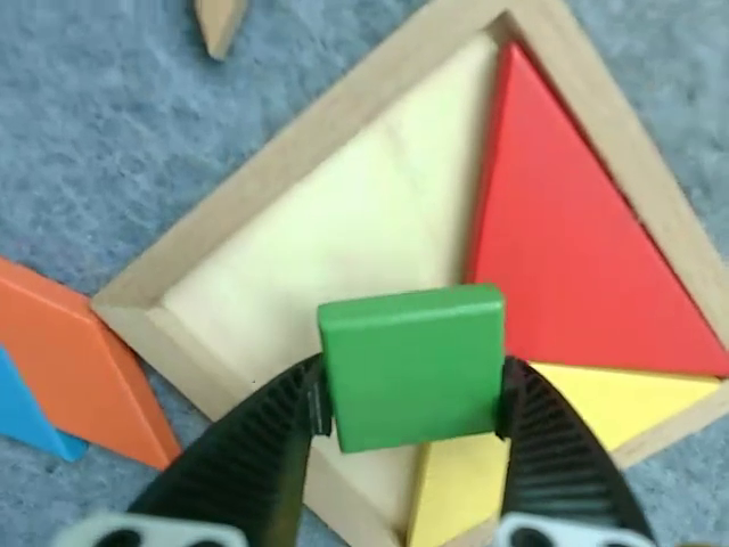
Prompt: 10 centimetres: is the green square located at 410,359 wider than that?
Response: No

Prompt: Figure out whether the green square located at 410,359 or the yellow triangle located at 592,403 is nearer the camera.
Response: Closer: the green square

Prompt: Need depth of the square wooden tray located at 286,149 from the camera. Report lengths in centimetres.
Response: Estimated at 10.6 centimetres.

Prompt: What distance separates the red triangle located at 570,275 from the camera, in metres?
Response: Depth: 0.113 metres.

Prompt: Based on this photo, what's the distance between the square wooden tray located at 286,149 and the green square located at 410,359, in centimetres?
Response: Roughly 5.0 centimetres in a straight line.

